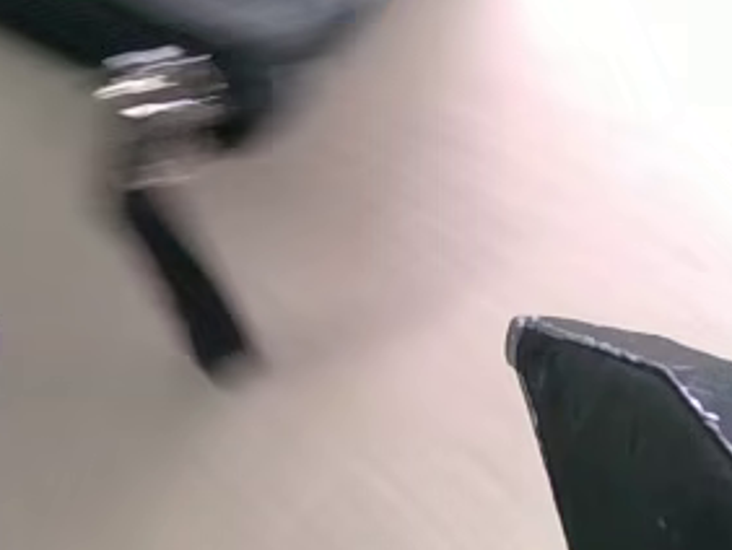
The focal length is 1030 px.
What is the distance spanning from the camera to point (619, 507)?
87mm

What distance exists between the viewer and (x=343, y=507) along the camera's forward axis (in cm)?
14.8

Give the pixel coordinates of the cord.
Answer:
[190, 289]

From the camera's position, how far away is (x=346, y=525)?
0.481 feet

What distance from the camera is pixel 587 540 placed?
0.092 metres

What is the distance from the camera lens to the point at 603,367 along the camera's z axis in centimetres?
9.2

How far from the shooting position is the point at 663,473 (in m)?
0.081

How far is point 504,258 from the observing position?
0.567 feet
